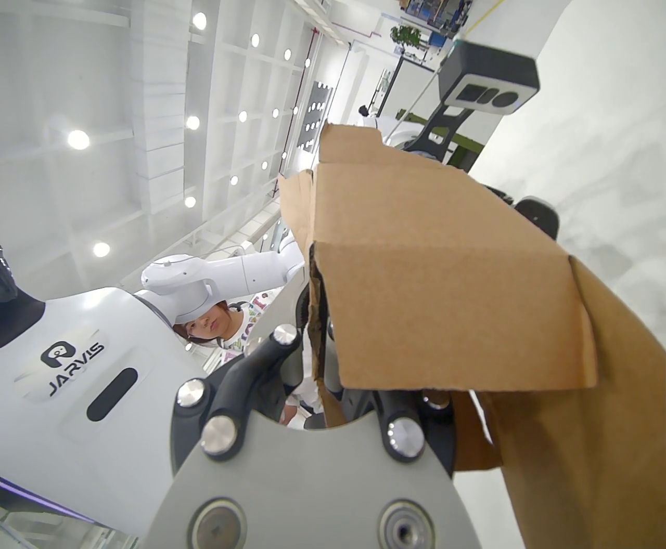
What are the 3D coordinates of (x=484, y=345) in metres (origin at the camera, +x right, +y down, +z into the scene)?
(0.043, 0.023, 0.065)

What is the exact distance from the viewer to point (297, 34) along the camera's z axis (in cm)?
520.4

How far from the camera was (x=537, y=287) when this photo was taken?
0.232 ft

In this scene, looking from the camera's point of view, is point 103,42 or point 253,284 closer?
point 253,284

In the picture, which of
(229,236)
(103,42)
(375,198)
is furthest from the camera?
(229,236)

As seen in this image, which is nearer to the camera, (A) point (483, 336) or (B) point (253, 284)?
(A) point (483, 336)

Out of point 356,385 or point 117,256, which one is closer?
point 356,385

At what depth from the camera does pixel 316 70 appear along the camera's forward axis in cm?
579.2

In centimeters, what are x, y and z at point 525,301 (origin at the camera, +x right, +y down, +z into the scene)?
(5.8, 1.2, 6.9)

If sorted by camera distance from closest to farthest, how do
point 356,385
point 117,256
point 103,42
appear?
point 356,385 → point 103,42 → point 117,256

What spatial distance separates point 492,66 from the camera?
0.16 meters

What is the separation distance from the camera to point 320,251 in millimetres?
73

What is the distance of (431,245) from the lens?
0.253 feet

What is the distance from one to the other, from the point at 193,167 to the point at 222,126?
3.225 feet

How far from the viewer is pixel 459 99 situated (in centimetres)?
18.5

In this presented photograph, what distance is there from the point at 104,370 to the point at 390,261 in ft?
1.27

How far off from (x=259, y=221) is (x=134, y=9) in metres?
4.38

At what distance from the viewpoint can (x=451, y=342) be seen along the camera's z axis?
0.215ft

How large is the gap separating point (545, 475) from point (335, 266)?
0.286 ft

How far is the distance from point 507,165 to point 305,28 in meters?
7.26

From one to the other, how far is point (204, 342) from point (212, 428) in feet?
3.06

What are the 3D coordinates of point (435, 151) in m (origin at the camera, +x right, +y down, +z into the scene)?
(0.115, -0.118, 0.262)

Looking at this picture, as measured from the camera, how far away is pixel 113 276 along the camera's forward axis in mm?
4147
